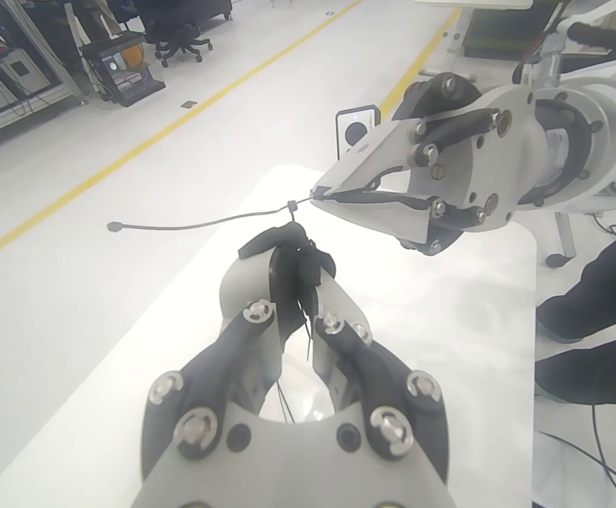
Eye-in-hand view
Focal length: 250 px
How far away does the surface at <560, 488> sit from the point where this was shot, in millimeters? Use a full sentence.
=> The surface at <560, 488> appears at a camera distance of 772mm.
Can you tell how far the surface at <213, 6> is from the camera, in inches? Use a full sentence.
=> The surface at <213, 6> has a depth from the camera of 132.1in.
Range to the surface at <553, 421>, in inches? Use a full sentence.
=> The surface at <553, 421> lies at roughly 34.4in from the camera.
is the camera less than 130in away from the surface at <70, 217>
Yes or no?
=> Yes
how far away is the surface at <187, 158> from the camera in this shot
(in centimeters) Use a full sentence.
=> The surface at <187, 158> has a depth from the camera of 182.9cm.
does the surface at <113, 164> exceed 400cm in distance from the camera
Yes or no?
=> No
